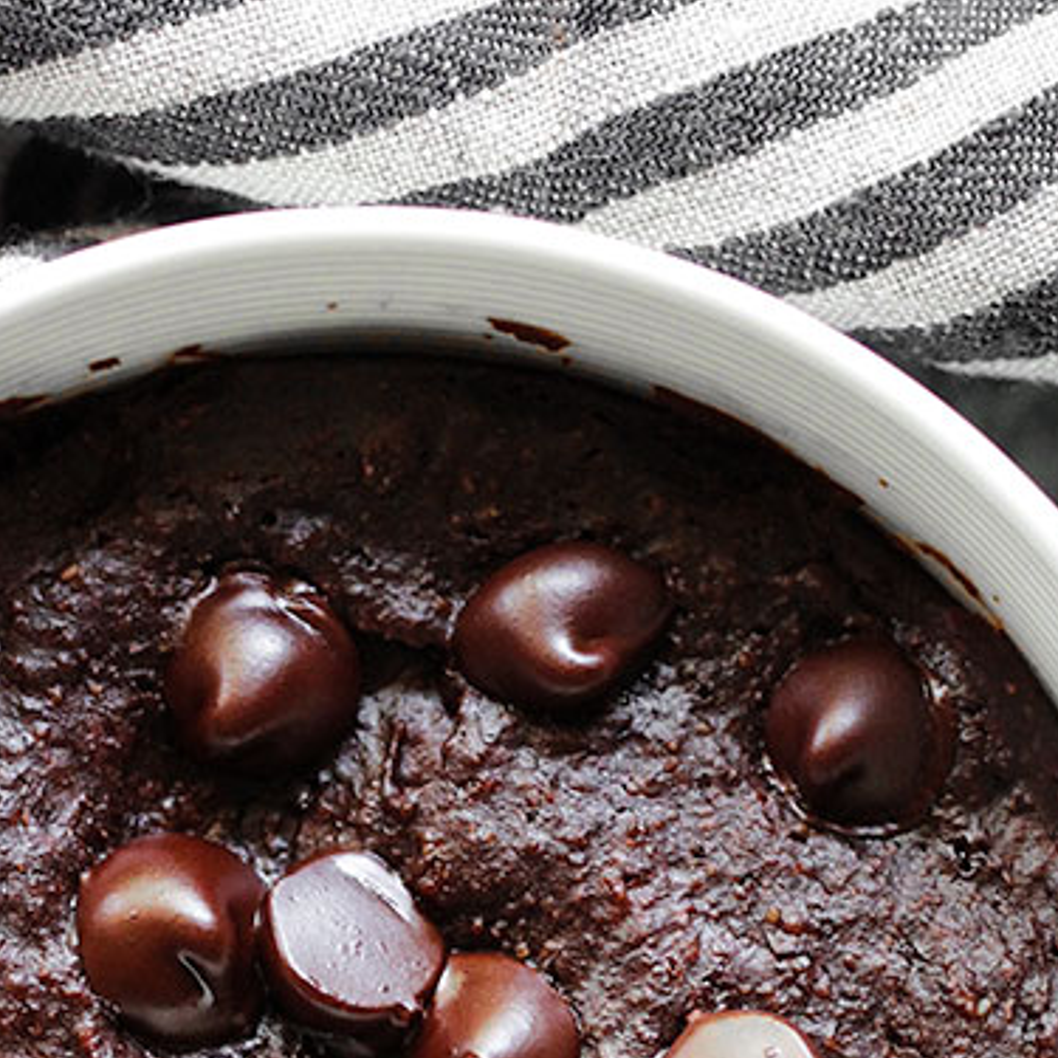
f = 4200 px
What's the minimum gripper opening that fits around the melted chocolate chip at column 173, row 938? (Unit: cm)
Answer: About 1.1 centimeters, judging by the image.
